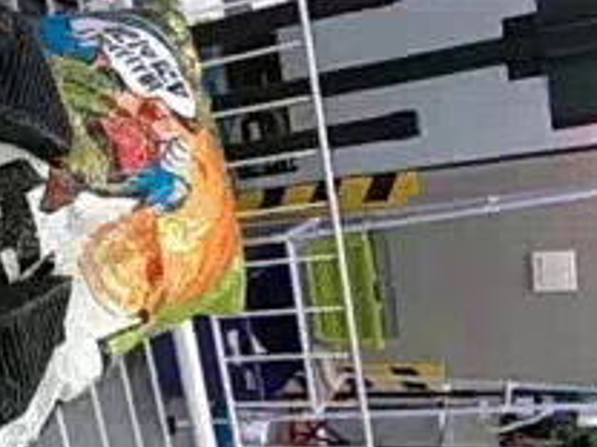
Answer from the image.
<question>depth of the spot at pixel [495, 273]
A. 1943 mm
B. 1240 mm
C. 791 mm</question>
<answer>A.</answer>
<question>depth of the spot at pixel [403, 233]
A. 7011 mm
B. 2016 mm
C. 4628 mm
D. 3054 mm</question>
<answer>B.</answer>
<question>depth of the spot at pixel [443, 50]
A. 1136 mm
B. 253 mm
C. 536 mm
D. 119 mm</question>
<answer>A.</answer>
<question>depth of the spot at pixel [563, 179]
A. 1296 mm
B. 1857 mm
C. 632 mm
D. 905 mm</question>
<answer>B.</answer>
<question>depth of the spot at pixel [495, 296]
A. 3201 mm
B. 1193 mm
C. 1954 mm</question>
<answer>C.</answer>
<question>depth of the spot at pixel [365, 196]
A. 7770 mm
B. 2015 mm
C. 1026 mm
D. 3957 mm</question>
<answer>B.</answer>
